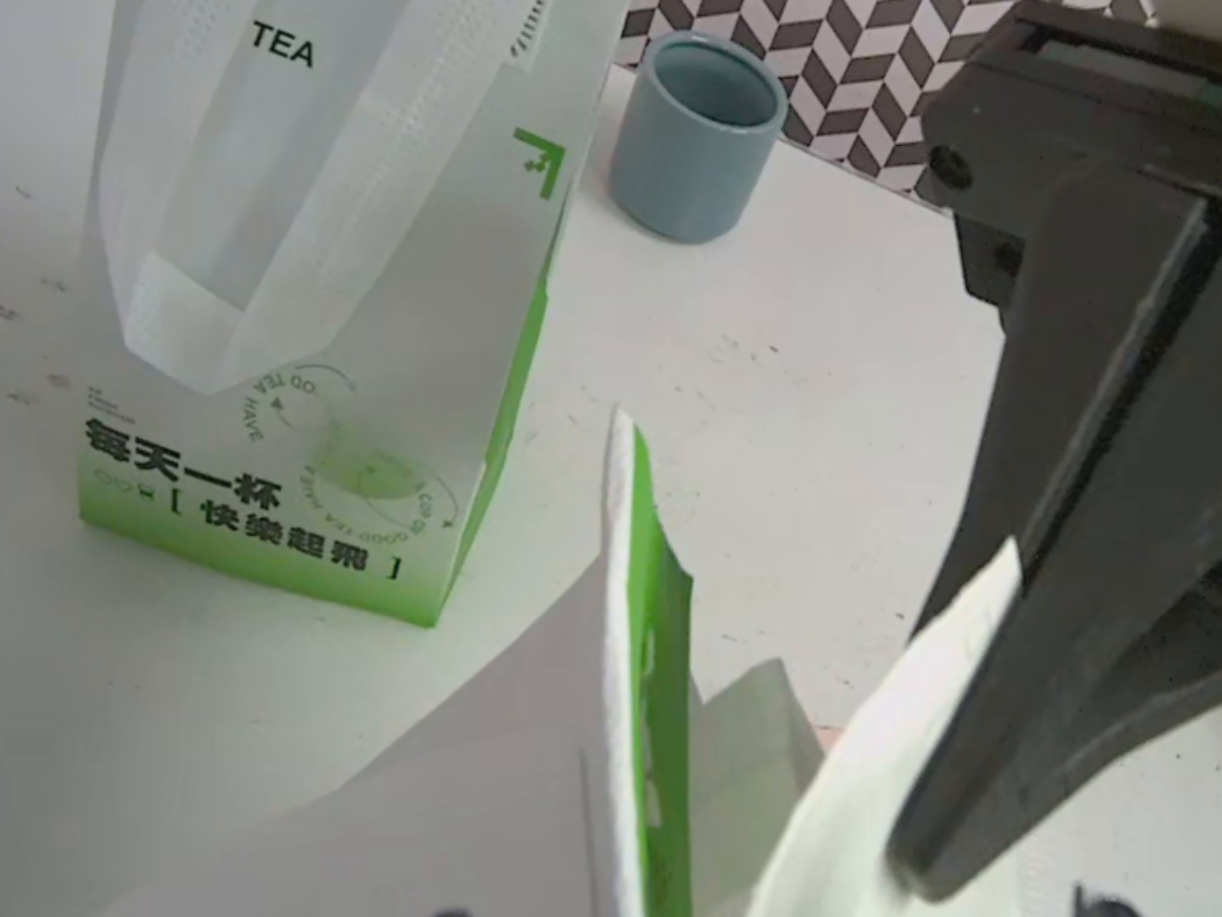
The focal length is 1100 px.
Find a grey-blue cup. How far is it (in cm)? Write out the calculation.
Location: (705, 115)
Edge pixels: (667, 236), (728, 42)
Span in pixels = sqrt((728 - 667)**2 + (236 - 42)**2) = 203 px
Real span ~ 10.0 cm
Depth = focal length * real span / span in pixels = 1100 * 10.0 / 203 = 54.2 cm
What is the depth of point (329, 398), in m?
0.31
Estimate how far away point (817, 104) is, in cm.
73.7
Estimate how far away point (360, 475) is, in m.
0.33
